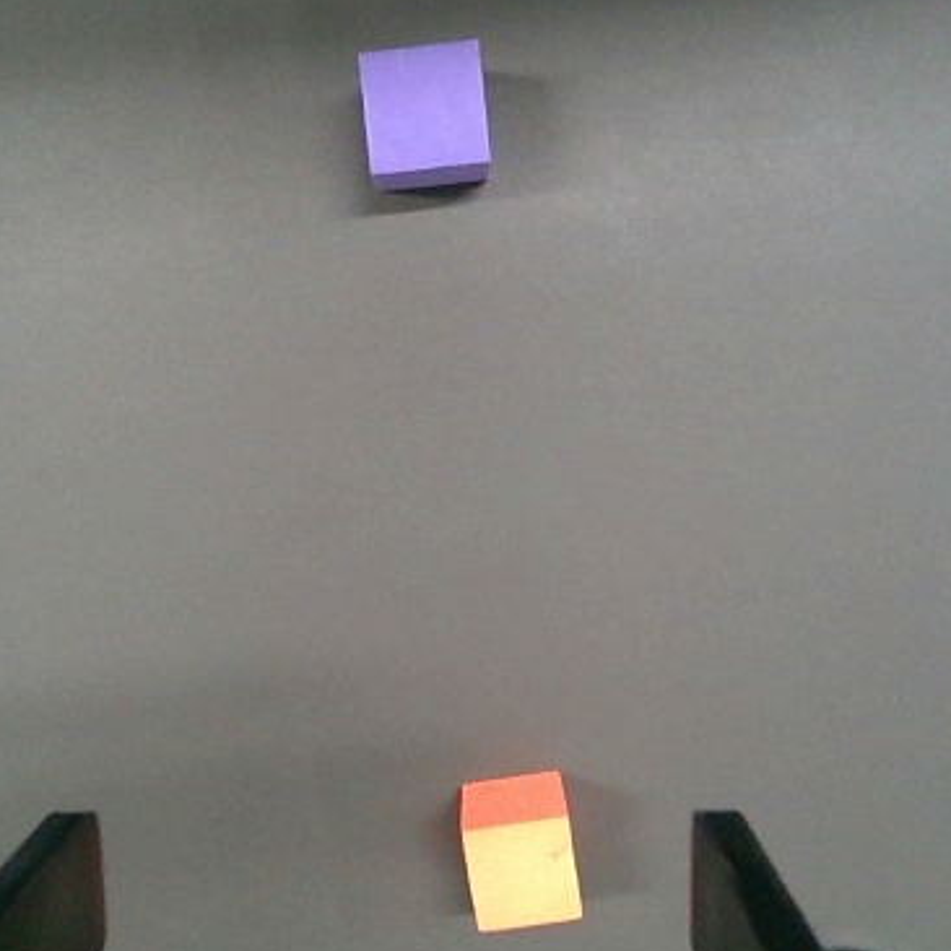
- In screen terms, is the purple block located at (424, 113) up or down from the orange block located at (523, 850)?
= up
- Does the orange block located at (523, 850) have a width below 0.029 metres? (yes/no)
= No.
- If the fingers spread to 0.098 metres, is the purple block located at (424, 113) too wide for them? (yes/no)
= No.
